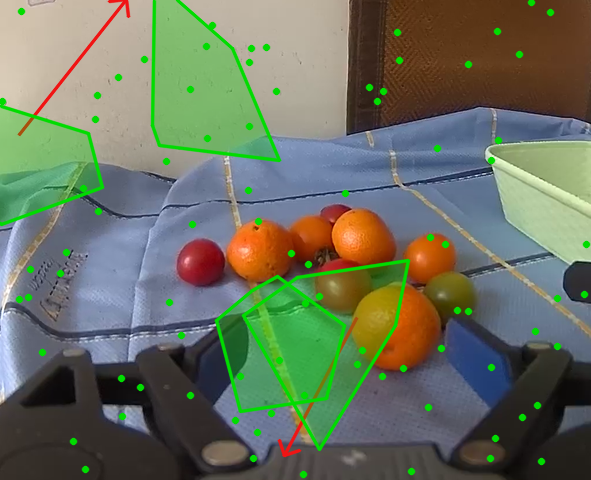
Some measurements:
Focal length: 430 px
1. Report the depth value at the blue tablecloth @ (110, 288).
24.7 centimetres
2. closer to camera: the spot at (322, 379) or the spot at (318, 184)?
the spot at (322, 379)
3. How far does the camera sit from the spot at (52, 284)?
24.1 centimetres
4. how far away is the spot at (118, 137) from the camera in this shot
41.6 centimetres
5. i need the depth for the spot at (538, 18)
40.4 centimetres
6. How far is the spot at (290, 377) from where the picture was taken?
18.3 centimetres
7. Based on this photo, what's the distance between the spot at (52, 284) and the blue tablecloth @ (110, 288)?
4.0 centimetres
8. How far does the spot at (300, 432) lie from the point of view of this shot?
15.7 centimetres
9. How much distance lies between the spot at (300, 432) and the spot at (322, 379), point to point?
3.0 centimetres
